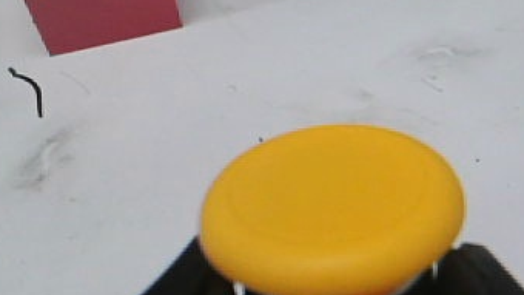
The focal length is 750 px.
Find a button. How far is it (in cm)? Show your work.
Location: (327, 217)
Edge pixels: (202, 217), (463, 217)
Size in pixels = 463 - 202 = 261 px
Physical size ≈ 3.6 cm
Depth = focal length * physical size / size in pixels = 750 * 3.6 / 261 = 10.3 cm
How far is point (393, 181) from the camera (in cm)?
10.6
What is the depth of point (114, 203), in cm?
28.6
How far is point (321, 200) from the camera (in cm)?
10.4
